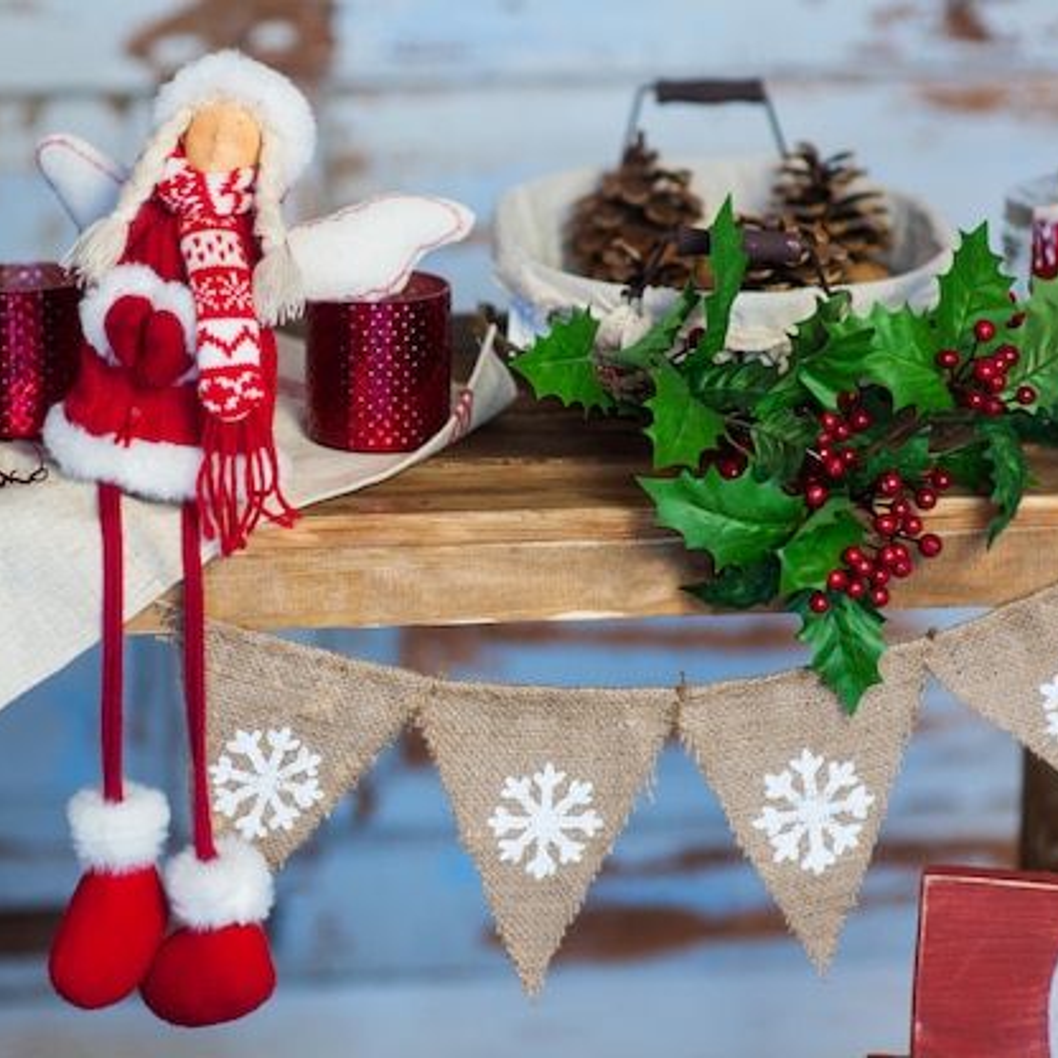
### Work out how much farther the wicker basket near (713,181) lies from the camera than pixel (1033,649) does.
The wicker basket near (713,181) is farther by 0.34 m.

### Camera distance of the angel doll?
About 1.67 m from the camera.

### How far back from the lens is pixel (118,830)?
1.68 m.

### Can you tell how far pixel (797,415) is from the camera?
It's roughly 1.69 m from the lens.

### Check: pixel (349,433) nearer than 0.8 m to camera? Reply YES or NO.
NO

### How far does the wicker basket near (713,181) sit from pixel (1033,649)?
I get 0.46 m.

